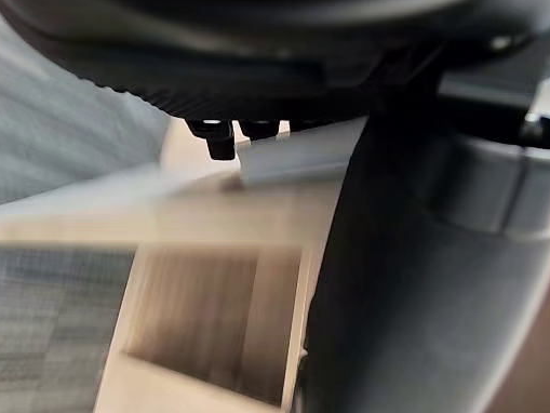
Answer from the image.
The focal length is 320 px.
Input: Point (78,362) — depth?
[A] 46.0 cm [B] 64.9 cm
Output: B
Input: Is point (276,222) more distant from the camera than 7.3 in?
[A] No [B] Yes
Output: A
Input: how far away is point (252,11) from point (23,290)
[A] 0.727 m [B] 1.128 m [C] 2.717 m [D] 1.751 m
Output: A
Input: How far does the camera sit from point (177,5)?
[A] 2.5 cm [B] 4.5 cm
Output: B
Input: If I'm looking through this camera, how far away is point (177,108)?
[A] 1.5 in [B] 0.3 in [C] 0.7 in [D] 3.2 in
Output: D
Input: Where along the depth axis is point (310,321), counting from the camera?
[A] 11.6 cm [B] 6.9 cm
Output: B
